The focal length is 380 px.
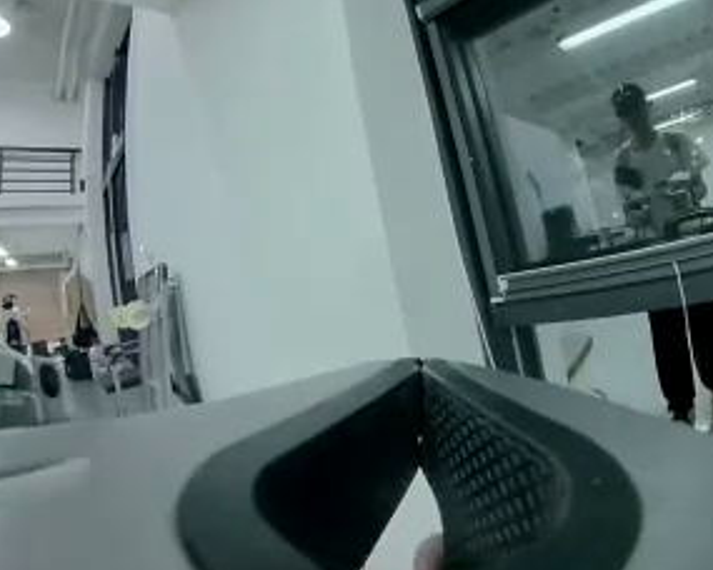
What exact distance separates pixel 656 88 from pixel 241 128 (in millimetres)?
1029

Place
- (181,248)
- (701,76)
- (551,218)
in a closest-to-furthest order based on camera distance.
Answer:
1. (701,76)
2. (551,218)
3. (181,248)

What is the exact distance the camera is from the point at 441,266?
741 mm

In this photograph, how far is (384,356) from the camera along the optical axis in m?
0.715

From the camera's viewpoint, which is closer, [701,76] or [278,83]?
[701,76]

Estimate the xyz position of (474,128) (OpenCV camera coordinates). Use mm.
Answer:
(260, -346, 765)

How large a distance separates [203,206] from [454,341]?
3.157ft

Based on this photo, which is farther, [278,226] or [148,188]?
[148,188]

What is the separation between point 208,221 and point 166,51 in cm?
101.1

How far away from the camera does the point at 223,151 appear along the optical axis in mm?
1106

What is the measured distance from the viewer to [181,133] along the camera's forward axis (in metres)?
1.397

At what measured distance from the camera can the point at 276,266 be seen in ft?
3.126

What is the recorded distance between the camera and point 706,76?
0.417m

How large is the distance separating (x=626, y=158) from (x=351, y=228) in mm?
554

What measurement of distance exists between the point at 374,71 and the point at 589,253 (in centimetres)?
57.7

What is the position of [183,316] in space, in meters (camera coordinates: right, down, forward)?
(-0.724, 0.148, 1.602)

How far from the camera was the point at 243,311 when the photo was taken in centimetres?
114.4

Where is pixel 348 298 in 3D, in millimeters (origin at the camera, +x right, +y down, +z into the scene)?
(-15, 27, 760)

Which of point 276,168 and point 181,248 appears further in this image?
point 181,248

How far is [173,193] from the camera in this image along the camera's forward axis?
4.993ft

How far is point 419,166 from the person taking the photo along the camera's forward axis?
0.730 meters

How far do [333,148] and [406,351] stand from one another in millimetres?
407

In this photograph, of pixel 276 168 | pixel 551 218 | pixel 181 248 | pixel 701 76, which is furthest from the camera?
pixel 181 248
